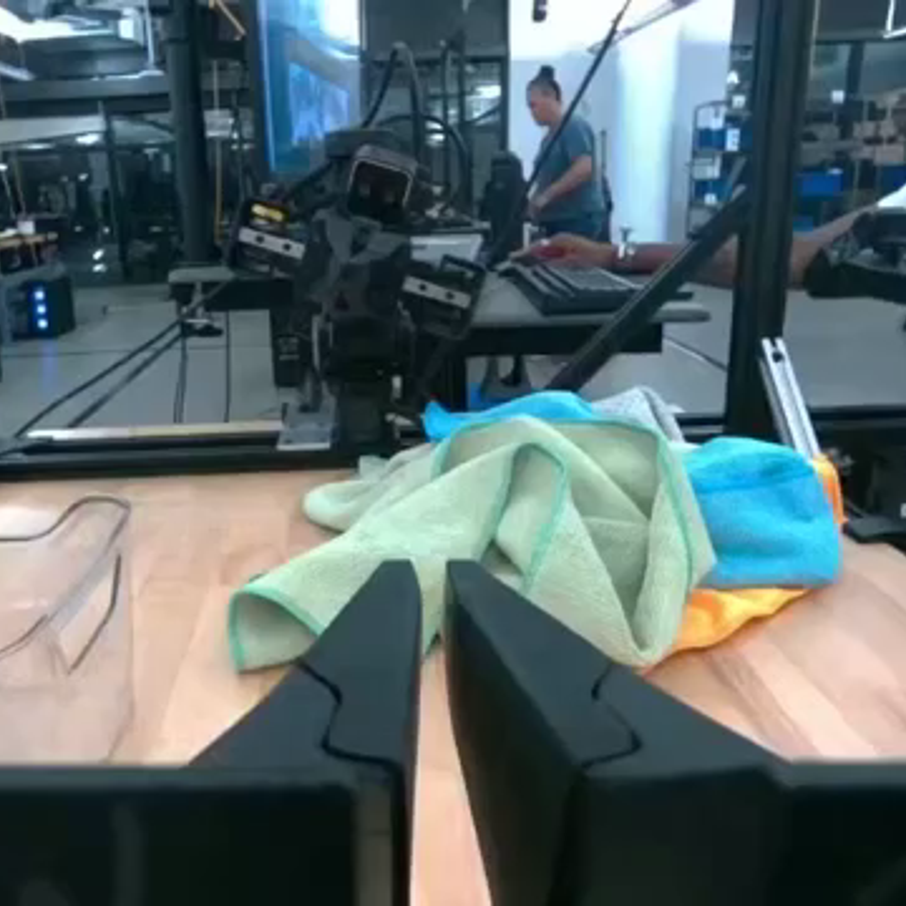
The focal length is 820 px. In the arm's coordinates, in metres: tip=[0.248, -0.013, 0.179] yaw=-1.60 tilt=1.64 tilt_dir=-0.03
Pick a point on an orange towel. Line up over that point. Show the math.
Orange towel: at (721, 612)
Going straight down, the gripper lands: below the image
Gap right in the image ≈ 0.190 m
Gap up in the image ≈ 0.324 m
Image right, in the arm's axes = (cos(yaw), sin(yaw)) = (cos(-1.60), sin(-1.60)) = (-0.029, -1.000)
Image up, in the arm's axes = (-sin(yaw), cos(yaw)) = (1.000, -0.029)
Move = gap right * image right + gap up * image up = 0.190 * (-0.029, -1.000) + 0.324 * (1.000, -0.029) = (0.318, -0.199) m
New position = tip + move = (0.248, -0.013) + (0.318, -0.199) = (0.566, -0.212) m
Distance to move = sqrt(0.318^2 + (-0.199)^2) = 0.375 m
Lined up before the move (within 0.02 m)? 0.375 >= 0.02, so no
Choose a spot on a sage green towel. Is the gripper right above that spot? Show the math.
Sage green towel: at (559, 502)
Going straight down, the gripper lands: below the image
Gap right in the image ≈ 0.101 m
Gap up in the image ≈ 0.348 m
Image right, in the arm's axes = (cos(yaw), sin(yaw)) = (cos(-1.60), sin(-1.60)) = (-0.029, -1.000)
Image up, in the arm's axes = (-sin(yaw), cos(yaw)) = (1.000, -0.029)
Move = gap right * image right + gap up * image up = 0.101 * (-0.029, -1.000) + 0.348 * (1.000, -0.029) = (0.345, -0.111) m
New position = tip + move = (0.248, -0.013) + (0.345, -0.111) = (0.593, -0.124) m
Distance to move = sqrt(0.345^2 + (-0.111)^2) = 0.362 m
Lined up (within 0.02 m)? 0.362 >= 0.02, so no
